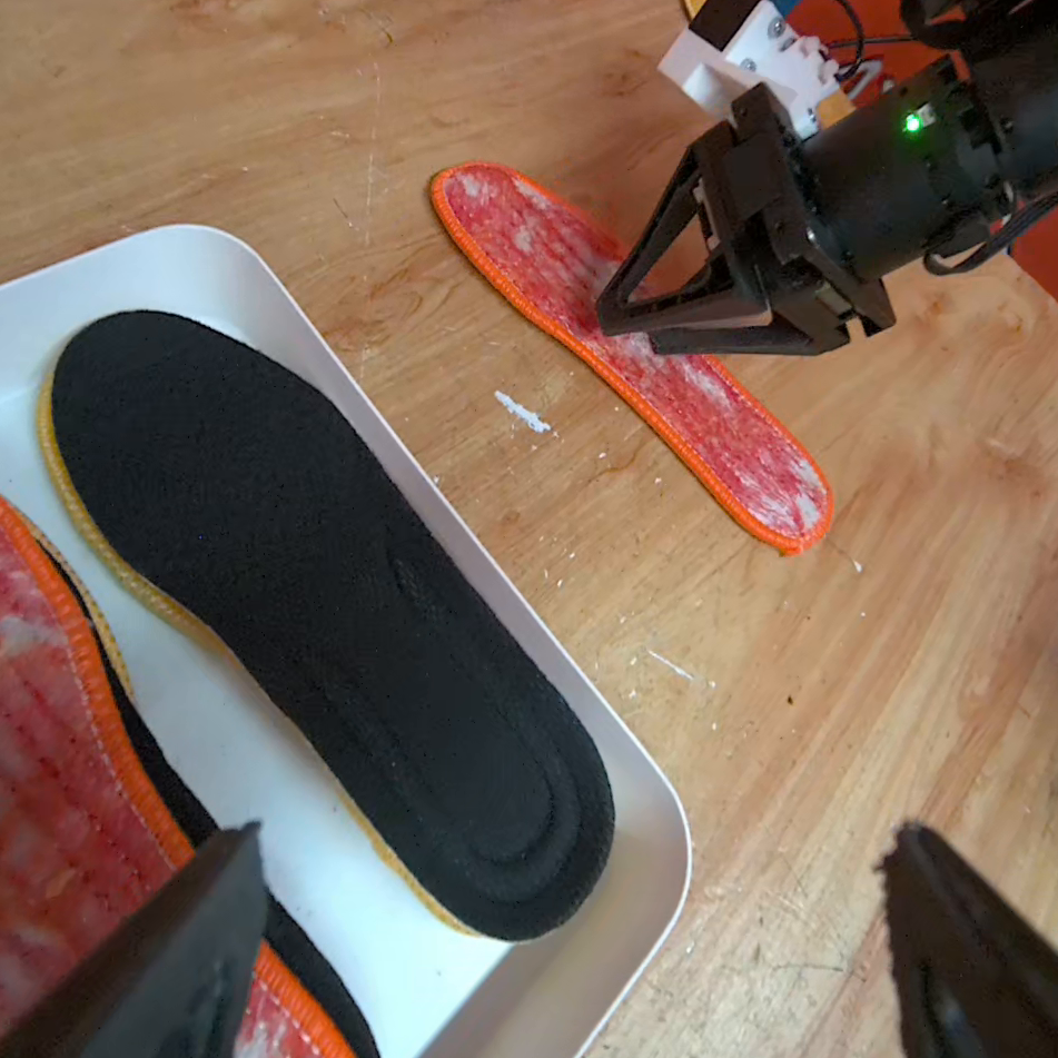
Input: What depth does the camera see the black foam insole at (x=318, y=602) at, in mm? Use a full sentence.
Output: From where the picture was taken, the black foam insole at (x=318, y=602) is about 235 mm away.
